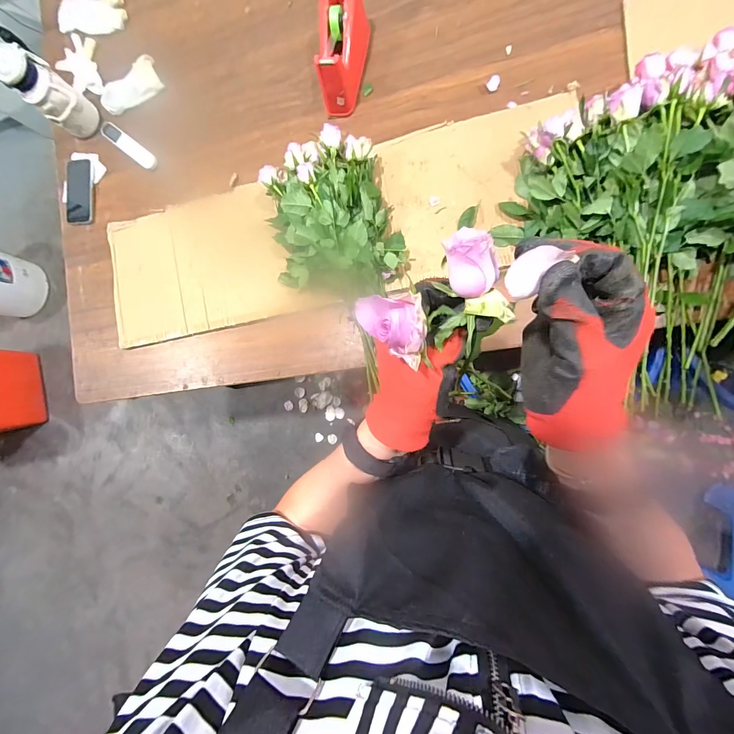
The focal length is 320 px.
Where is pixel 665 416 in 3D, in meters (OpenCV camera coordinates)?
(1.106, 0.182, 1.181)

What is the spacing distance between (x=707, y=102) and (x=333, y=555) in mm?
799

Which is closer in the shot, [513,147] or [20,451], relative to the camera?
[513,147]

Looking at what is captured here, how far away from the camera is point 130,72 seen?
904mm

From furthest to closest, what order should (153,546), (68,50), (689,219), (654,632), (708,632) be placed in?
(153,546) → (68,50) → (689,219) → (708,632) → (654,632)

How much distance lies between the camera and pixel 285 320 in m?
0.702

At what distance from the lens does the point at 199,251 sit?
74.9 centimetres

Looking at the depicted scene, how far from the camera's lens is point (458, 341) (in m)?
0.223

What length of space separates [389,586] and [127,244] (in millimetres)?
964

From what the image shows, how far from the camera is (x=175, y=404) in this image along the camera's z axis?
1487mm

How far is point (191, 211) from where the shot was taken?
0.772 metres

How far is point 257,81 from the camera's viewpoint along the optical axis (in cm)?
77.3

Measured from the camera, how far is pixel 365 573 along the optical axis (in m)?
0.219

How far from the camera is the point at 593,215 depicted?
495 millimetres

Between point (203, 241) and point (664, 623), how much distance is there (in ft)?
2.998

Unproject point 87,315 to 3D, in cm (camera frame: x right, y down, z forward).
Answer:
(-70.4, -13.0, 80.3)

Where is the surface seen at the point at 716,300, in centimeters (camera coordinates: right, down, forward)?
(59.9, -11.3, 54.6)

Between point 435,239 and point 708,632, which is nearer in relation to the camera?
point 708,632

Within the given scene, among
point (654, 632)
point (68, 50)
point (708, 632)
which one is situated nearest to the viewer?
point (654, 632)

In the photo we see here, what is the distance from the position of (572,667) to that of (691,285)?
0.671 m

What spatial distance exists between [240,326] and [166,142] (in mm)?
572

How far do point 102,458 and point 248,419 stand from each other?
870 mm

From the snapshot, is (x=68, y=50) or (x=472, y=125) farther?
(x=68, y=50)
